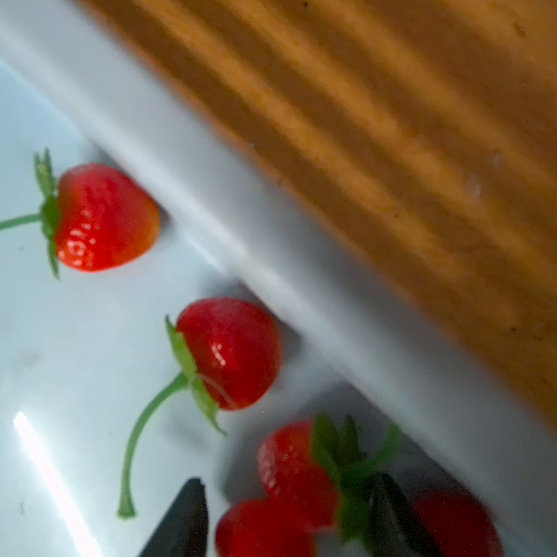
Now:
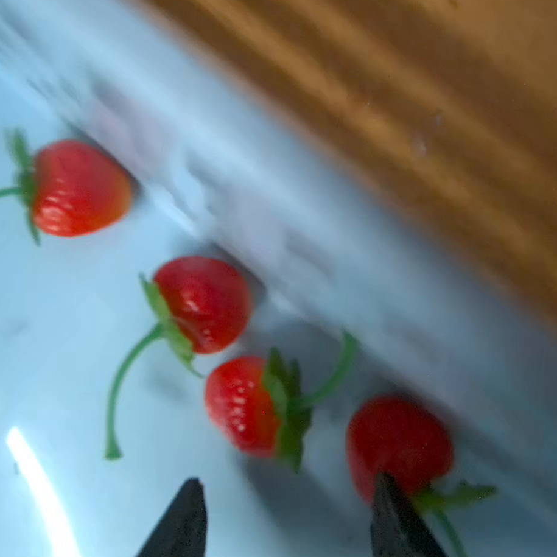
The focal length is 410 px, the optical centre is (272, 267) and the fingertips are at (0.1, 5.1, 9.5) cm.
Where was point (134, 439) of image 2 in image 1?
[148, 491]
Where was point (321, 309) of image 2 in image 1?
[364, 371]
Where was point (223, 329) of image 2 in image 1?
[252, 384]
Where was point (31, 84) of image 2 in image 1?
[54, 101]
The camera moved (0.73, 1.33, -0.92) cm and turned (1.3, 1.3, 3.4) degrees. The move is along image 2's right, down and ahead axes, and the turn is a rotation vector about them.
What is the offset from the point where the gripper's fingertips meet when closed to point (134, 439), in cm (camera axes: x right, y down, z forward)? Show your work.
Same point in image 1: (148, 491)
Lens distortion: small
With the camera's turn undone = (148, 491) rotated by (-1.3, -1.3, -3.4) degrees = (150, 512)
Disparity in y = 512 − 439 = 73 px
Pixels from centre = 512 − 267 = 245 px
Depth = (focal length × move down − pixels from centre × move ahead) ÷ disparity = (410 × 1.33 − 245 × (-0.92)) ÷ 73 = (545.3 − (-225.4)) ÷ 73 = 770.7 ÷ 73 = 10.6 cm
Right of the camera ≈ -3.5 cm
Down from the camera ≈ 4.1 cm
Offset = (right, down, depth) − fingertips = (-3.5, 4.1, 10.6) − (0.1, 5.1, 9.5) = (-3.6, -1.0, 1.1) cm
Would closing now pinch that exact spot? maybe
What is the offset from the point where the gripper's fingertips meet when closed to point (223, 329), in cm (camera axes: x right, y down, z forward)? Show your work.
Same point in image 1: (252, 384)
Lens distortion: small
With the camera's turn undone = (252, 384) rotated by (-1.3, -1.3, -3.4) degrees = (250, 396)
Disparity in y = 396 − 329 = 67 px
Pixels from centre = 396 − 267 = 129 px
Depth = (focal length × move down − pixels from centre × move ahead) ÷ disparity = (410 × 1.33 − 129 × (-0.92)) ÷ 67 = (545.3 − (-118.68)) ÷ 67 = 663.98 ÷ 67 = 9.9 cm
Right of the camera = (x − centre x) × depth ÷ focal length = (223 − 272) × 9.9 ÷ 410 = -1.2 cm
Down from the camera = (y − centre y) × depth ÷ focal length = (329 − 267) × 9.9 ÷ 410 = 1.5 cm
Offset = (right, down, depth) − fingertips = (-1.2, 1.5, 9.9) − (0.1, 5.1, 9.5) = (-1.3, -3.6, 0.4) cm
Would closing now pinch that exact spot? no
